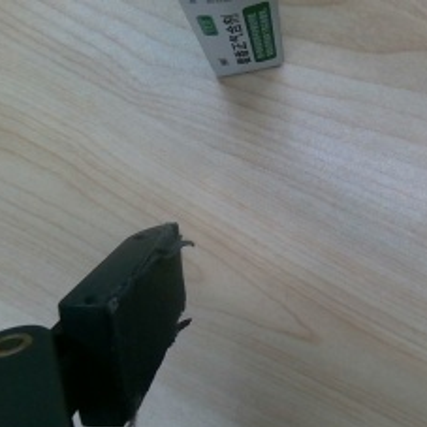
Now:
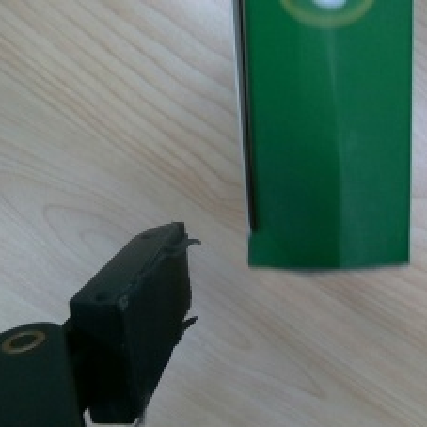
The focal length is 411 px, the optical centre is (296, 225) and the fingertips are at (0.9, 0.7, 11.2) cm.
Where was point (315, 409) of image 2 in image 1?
[309, 363]
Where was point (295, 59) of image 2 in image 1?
out of view
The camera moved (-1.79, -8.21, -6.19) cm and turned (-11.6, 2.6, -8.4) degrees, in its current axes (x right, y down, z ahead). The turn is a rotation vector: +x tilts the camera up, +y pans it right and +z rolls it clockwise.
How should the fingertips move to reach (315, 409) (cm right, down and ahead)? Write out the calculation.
Same point in image 1: (309, 363)
Lens distortion: small
Corrected for the turn = (309, 363) rotated by (11.6, -2.6, 8.4) degrees = (277, 275)
Parallax in y = 275 − 409 = -134 px
Pixels from centre = 275 − 225 = 50 px
Depth = (focal length × move down − pixels from centre × move ahead) ÷ parallax = (411 × (-8.21) − 50 × (-6.19)) ÷ (-134) = (-3374.31 − (-309.5)) ÷ (-134) = -3064.81 ÷ (-134) = 22.9 cm
Right of the camera = (x − centre x) × depth ÷ focal length = (315 − 296) × 22.9 ÷ 411 = 1.1 cm
Down from the camera = (y − centre y) × depth ÷ focal length = (409 − 225) × 22.9 ÷ 411 = 10.3 cm
From the fingertips = (right, down, depth) − fingertips = (1.1, 10.3, 22.9) − (0.9, 0.7, 11.2) = (0.2, 9.6, 11.7) cm
Between the fingers? no
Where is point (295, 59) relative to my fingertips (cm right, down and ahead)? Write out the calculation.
Same point in image 1: out of view, so can't triangulate
Estimated depth ≈ 10.4 cm
Right of the camera = (x − centre x) × depth ÷ focal length = (295 − 296) × 10.4 ÷ 411 = 0.0 cm
Down from the camera = (y − centre y) × depth ÷ focal length = (59 − 225) × 10.4 ÷ 411 = -4.2 cm
From the fingertips = (right, down, depth) − fingertips = (0.0, -4.2, 10.4) − (0.9, 0.7, 11.2) = (-0.9, -4.9, -0.8) cm
Between the fingers? no
